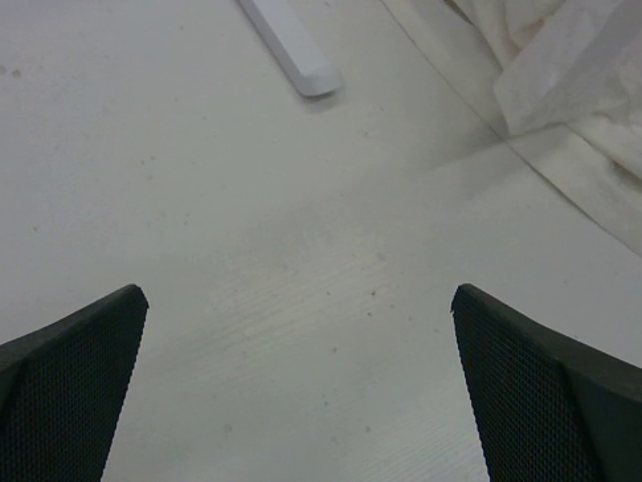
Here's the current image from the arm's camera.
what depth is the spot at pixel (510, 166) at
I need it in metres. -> 0.435
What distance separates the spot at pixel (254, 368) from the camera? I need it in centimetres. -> 34.5
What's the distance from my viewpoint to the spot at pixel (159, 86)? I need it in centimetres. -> 41.0
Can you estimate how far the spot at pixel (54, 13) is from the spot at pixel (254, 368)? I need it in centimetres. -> 33.2
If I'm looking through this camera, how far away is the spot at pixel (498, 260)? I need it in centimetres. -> 40.2
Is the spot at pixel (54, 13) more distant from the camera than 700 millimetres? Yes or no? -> no
